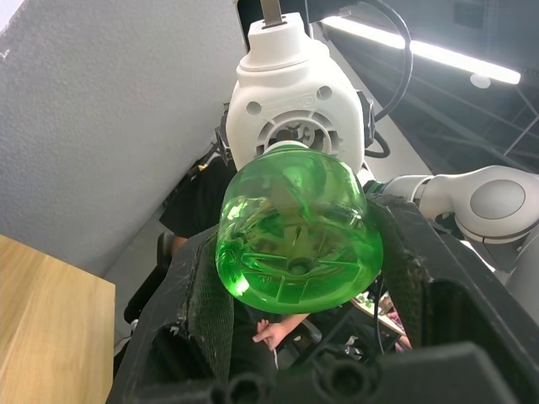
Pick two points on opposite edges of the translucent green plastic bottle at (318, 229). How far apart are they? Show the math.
Actual size ~ 4.1 cm
Edge pixels: (219, 229), (376, 229)
Size in the image = 376 - 219 = 157 px
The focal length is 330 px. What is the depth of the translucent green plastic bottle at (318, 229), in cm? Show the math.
Depth = focal length * actual size / size in the image = 330 * 4.1 / 157 = 8.6 cm
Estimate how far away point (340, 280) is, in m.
0.091
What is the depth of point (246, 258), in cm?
8.7
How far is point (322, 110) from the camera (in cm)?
12.5
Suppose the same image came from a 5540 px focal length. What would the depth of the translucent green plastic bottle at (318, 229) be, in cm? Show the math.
Depth = focal length * actual size / size in the image = 5540 * 4.1 / 157 = 144.7 cm
